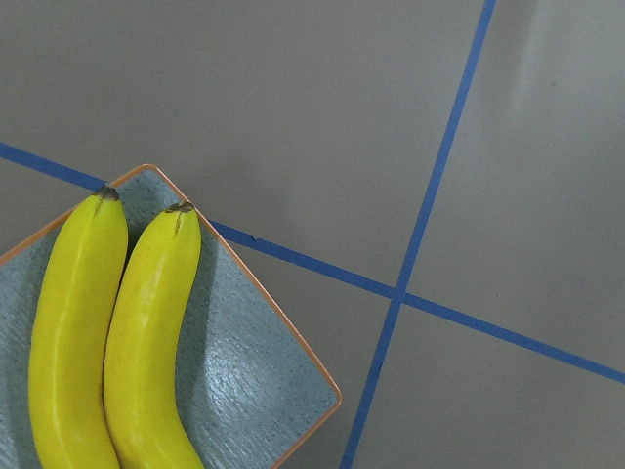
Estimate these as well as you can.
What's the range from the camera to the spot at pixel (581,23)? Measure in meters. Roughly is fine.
0.46 meters

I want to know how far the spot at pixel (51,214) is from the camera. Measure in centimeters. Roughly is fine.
33 centimeters

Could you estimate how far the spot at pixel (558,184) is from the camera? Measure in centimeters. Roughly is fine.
44 centimeters

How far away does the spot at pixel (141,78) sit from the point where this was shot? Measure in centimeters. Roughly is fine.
35 centimeters

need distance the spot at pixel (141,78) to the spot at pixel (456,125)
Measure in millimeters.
274 millimeters

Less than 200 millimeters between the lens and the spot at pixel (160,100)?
no

